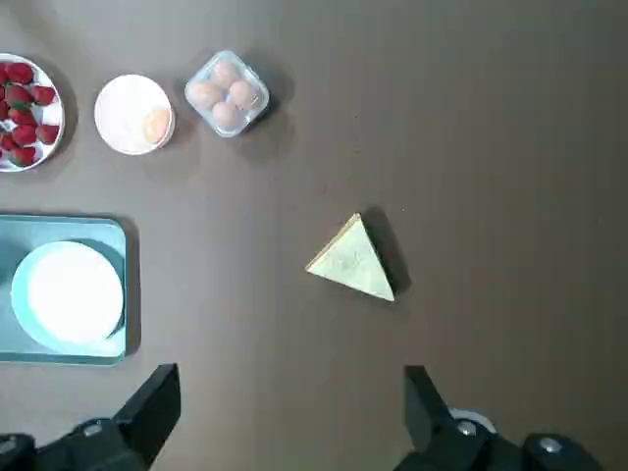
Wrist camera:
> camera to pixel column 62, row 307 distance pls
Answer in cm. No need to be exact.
63 cm.
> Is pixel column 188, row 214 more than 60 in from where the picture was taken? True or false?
False.
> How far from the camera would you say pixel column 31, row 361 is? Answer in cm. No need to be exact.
64 cm.
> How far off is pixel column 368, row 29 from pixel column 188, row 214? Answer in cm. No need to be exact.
41 cm.
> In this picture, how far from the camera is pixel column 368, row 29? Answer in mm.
593 mm.
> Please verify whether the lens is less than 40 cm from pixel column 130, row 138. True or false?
False.
